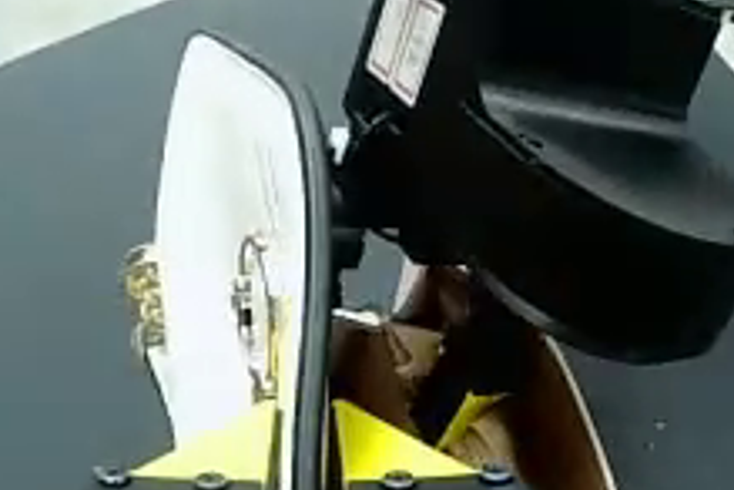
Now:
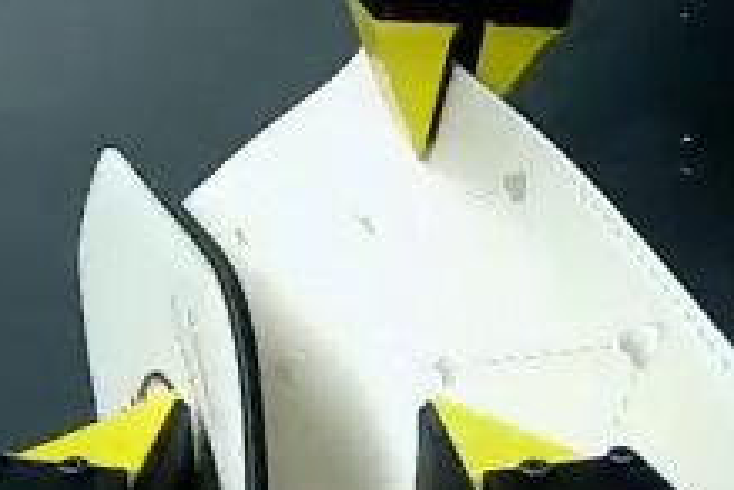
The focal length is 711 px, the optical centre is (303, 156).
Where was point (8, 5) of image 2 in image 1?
[141, 64]
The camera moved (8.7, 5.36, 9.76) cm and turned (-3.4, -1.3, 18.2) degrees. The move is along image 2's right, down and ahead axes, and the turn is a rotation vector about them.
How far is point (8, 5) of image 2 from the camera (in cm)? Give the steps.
In image 1: (141, 64)
Lens distortion: too large to triangulate
Estimated depth ≈ 55.9 cm
